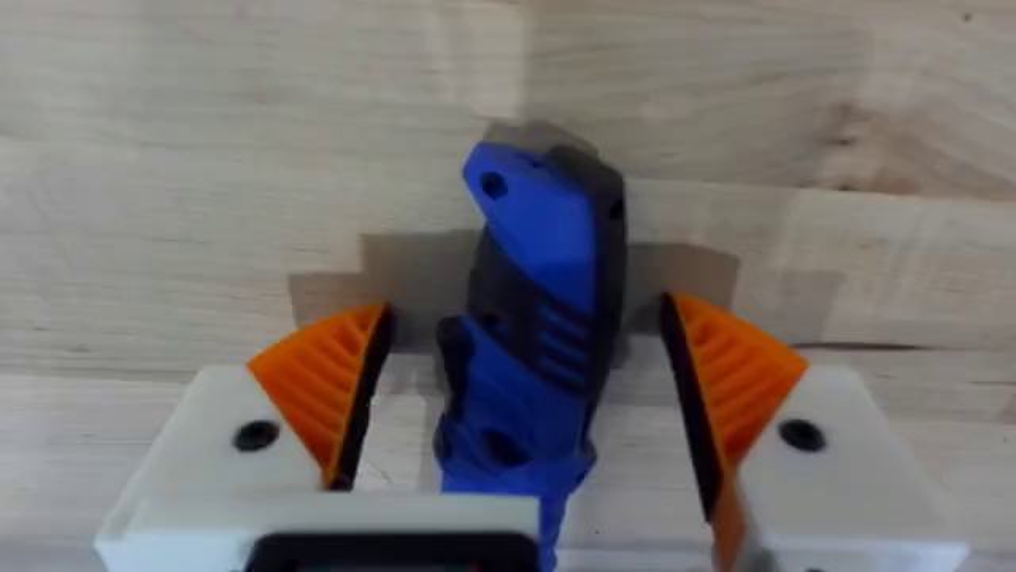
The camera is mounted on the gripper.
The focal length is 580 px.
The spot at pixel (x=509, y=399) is 0.036 m above the tabletop.
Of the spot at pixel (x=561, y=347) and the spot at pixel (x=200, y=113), the spot at pixel (x=561, y=347) is higher.
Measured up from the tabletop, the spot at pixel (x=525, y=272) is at 0.034 m.
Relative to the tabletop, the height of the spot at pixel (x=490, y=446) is 0.038 m.
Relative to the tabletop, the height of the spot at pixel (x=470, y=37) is 0.000 m.
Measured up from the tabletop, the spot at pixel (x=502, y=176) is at 0.030 m.
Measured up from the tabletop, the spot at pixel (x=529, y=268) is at 0.034 m.
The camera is 0.170 m above the tabletop.
